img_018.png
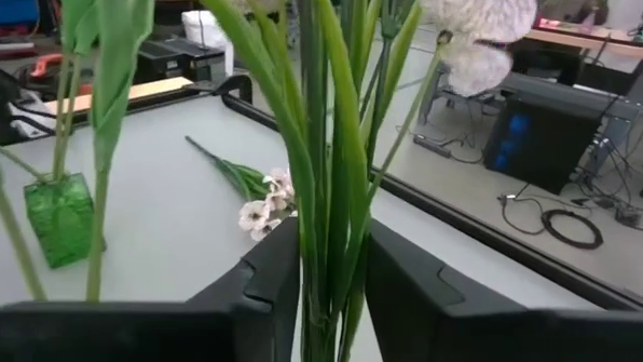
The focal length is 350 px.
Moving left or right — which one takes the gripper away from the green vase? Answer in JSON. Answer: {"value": "right"}
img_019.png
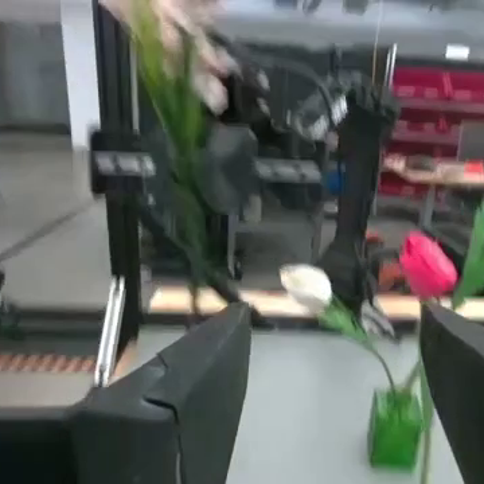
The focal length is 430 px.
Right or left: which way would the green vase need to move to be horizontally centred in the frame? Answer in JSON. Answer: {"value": "left"}
